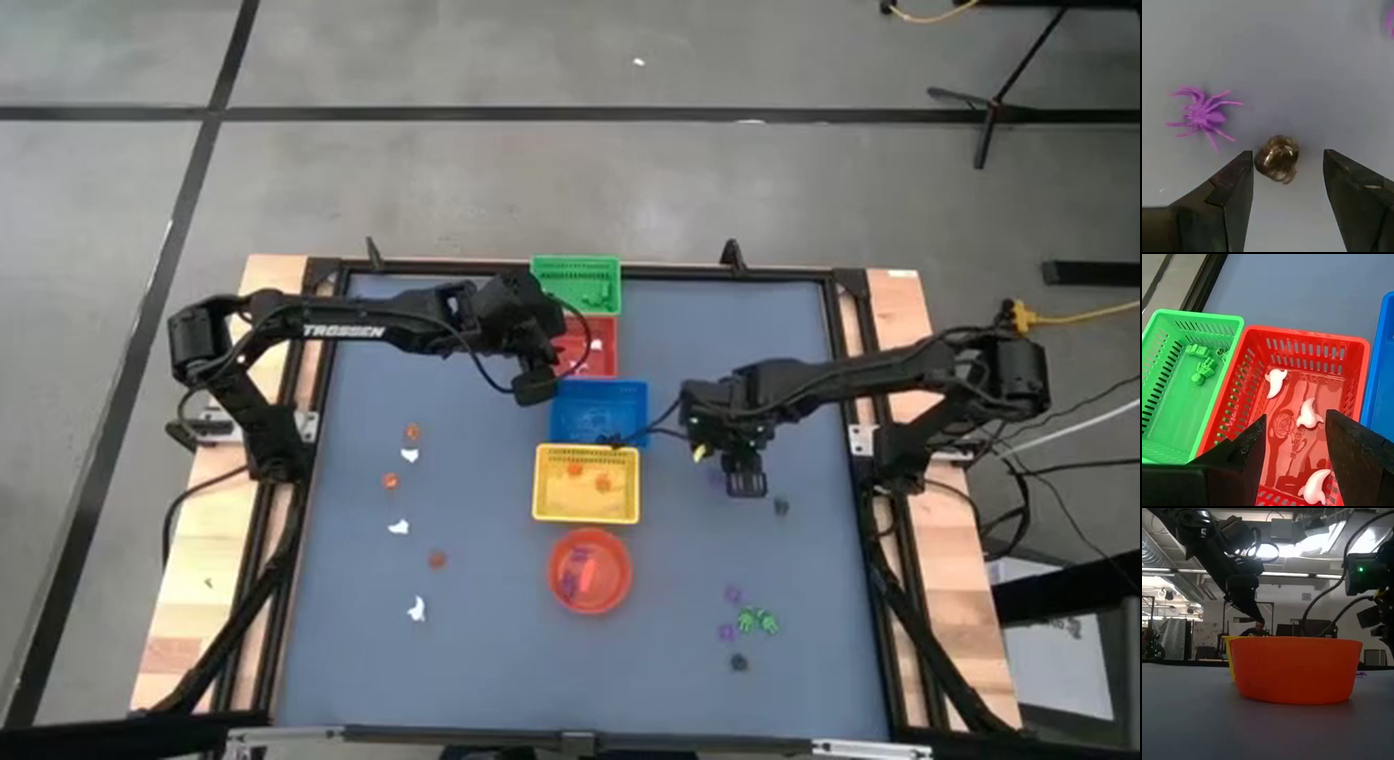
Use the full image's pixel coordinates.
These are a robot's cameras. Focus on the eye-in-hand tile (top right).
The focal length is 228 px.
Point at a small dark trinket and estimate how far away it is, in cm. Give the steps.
Location: (1277, 157)
Edges: (1269, 177), (1289, 136)
Size in the image = sqrt((1289 - 1269)^2 + (177 - 136)^2) = 46 px
Actual size: about 2.1 cm
Distance from the camera = focal length * actual size / size in the image = 228 * 2.1 / 46 = 10.4 cm
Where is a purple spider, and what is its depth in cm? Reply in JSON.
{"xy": [1203, 114], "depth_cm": 10.2}
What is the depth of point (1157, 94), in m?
0.10
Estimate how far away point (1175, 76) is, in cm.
9.8
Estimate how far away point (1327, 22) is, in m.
0.09
